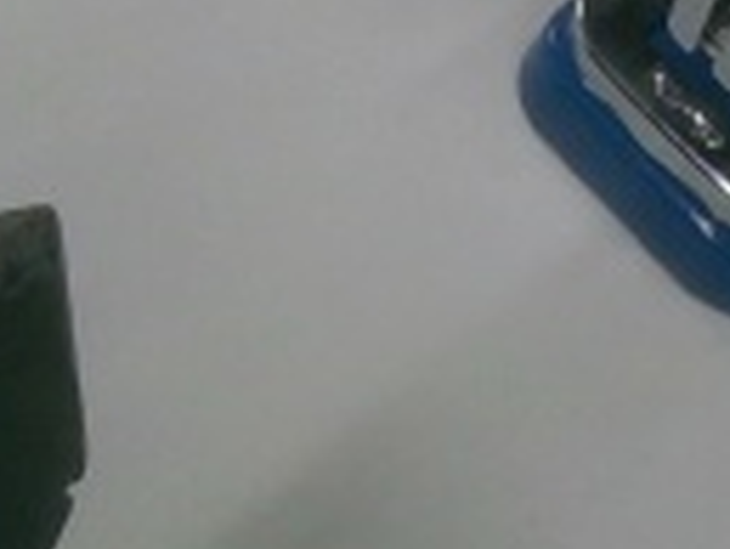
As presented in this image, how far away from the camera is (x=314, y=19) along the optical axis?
189 millimetres

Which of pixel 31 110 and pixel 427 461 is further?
pixel 31 110

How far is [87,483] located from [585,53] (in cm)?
8.6

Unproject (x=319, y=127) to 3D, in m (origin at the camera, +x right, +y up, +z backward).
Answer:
(-0.006, 0.021, -0.178)

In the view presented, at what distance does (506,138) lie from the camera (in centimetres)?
18.0

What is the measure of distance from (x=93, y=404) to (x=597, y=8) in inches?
3.41

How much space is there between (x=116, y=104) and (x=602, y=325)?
7.5cm

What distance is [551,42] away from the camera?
0.178 m

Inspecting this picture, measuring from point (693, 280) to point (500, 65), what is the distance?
4.6cm

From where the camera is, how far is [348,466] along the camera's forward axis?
15.3cm

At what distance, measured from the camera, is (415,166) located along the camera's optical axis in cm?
17.6

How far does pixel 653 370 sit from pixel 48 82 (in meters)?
0.094

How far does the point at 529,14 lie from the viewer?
19.3 centimetres

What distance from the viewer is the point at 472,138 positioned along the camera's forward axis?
0.180 metres

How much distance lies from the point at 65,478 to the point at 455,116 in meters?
0.102

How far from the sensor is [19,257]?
8.7 cm

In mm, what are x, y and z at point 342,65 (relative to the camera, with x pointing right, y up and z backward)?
(-3, 32, -185)

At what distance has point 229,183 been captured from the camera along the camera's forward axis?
17.2 centimetres

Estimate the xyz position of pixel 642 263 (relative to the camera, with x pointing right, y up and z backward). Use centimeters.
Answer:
(3.9, 0.2, -17.1)
